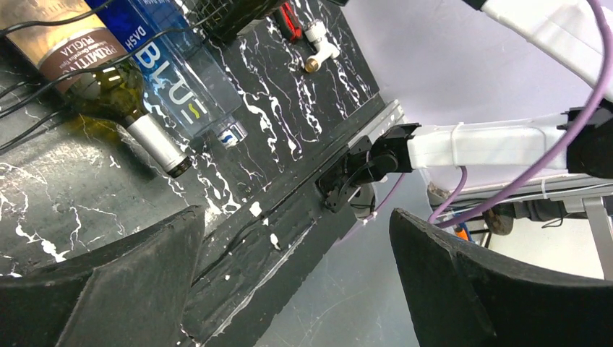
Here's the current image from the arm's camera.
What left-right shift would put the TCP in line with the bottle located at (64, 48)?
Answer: 19.7 cm left.
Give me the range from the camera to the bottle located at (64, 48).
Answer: 26.0 cm.
